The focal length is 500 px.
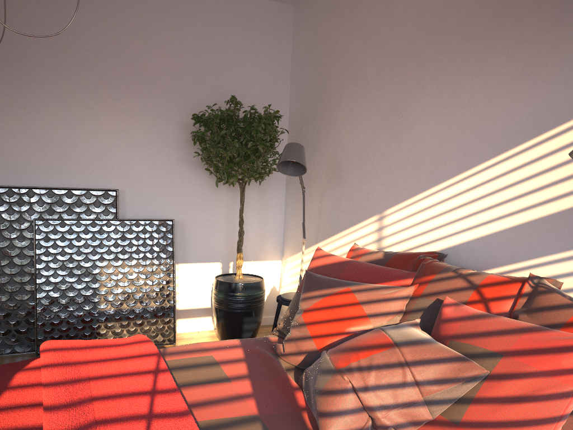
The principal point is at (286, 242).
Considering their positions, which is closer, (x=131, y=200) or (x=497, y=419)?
(x=497, y=419)

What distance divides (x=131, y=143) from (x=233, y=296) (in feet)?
4.83

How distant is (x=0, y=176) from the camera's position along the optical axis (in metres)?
3.62

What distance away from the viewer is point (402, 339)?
1810 millimetres

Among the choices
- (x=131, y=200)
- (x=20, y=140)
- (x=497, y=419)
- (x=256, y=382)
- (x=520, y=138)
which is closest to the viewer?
(x=497, y=419)

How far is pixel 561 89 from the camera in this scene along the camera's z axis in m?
2.12

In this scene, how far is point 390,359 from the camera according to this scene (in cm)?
173

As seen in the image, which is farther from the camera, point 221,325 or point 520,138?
point 221,325

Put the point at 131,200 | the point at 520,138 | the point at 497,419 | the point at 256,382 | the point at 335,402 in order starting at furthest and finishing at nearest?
the point at 131,200, the point at 520,138, the point at 256,382, the point at 335,402, the point at 497,419

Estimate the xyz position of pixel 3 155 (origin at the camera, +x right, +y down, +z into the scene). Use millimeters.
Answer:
(-2062, -633, 3612)

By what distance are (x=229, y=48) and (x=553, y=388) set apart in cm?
367

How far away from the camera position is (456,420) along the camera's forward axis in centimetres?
159

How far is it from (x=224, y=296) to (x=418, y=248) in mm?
1686

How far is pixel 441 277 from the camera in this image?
235 centimetres

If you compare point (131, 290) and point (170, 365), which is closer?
point (170, 365)

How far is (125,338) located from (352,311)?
1.14 m

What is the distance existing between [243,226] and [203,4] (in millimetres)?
1879

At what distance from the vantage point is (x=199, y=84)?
415 cm

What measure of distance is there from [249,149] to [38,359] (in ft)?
7.10

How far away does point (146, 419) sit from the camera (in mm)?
1587

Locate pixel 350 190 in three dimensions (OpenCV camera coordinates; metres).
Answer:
(0.47, -0.38, 3.61)

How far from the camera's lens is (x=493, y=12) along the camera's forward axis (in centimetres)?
244

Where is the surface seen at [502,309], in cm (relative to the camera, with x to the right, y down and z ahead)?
(89, 28, 205)
